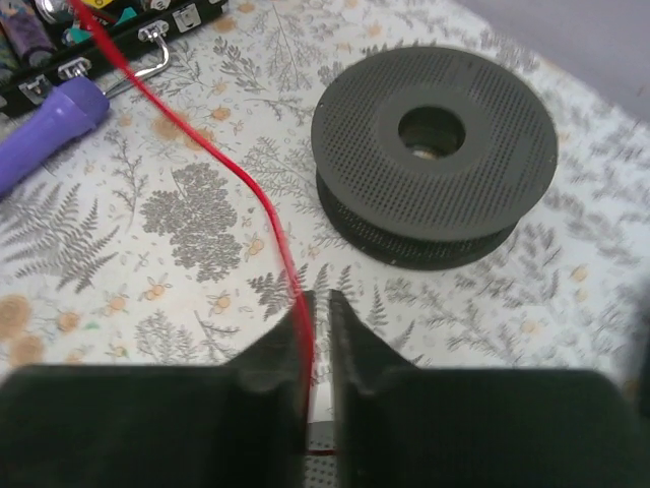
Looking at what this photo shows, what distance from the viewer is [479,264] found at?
34.7 cm

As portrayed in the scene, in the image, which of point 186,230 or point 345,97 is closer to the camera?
point 345,97

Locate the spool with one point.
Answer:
(435,153)

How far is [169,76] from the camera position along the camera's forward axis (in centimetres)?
45.7

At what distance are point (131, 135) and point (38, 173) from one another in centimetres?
10.1

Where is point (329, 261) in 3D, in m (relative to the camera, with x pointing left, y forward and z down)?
(-0.004, 0.354, 0.012)

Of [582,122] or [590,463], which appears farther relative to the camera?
[582,122]

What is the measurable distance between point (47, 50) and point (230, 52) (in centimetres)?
19.5

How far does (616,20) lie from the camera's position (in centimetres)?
38.2

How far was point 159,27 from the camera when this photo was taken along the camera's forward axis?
448 mm

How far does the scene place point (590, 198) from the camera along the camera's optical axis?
368 mm

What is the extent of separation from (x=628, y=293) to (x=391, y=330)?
0.661 ft

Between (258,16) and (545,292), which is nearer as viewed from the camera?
(545,292)

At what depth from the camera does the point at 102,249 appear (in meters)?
0.370

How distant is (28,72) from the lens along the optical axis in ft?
1.367

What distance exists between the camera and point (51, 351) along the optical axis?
33.3cm

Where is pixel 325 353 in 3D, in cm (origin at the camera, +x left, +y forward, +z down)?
(0.0, 32.2, 8.4)

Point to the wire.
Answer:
(257, 190)

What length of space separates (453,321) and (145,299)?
0.264 meters
